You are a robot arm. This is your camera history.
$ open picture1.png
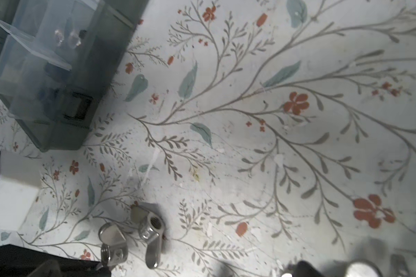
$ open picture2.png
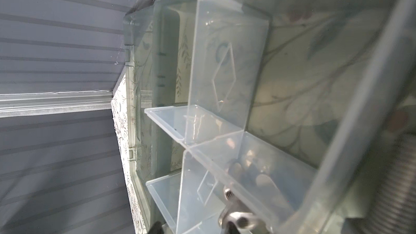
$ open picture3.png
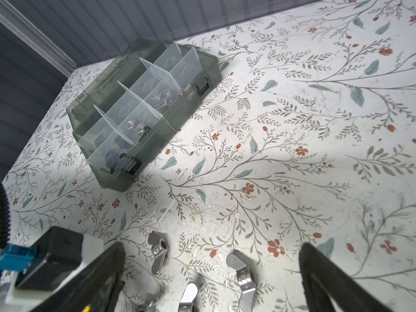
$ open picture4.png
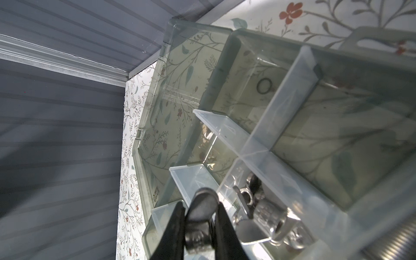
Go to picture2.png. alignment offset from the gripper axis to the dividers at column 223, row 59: 0.017 m right, then 0.077 m up
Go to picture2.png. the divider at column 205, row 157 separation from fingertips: 0.038 m
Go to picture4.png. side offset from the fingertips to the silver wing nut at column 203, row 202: 0.003 m right
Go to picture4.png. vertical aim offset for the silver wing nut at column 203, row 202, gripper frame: 0.015 m up
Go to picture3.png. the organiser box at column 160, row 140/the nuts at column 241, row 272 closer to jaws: the nuts
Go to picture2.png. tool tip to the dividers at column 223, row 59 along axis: 0.039 m
